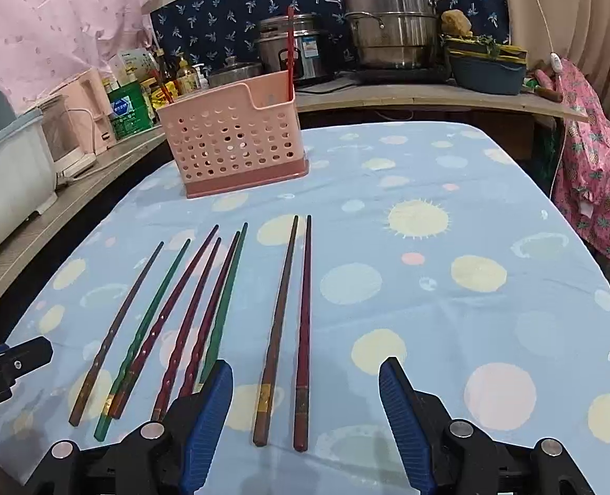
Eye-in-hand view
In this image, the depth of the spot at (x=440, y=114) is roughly 72 cm.
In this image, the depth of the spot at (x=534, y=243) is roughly 25 cm.
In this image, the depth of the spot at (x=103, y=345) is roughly 25 cm.
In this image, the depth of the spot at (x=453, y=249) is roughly 26 cm.
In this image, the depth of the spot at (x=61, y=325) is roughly 28 cm.
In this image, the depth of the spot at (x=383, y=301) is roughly 23 cm.
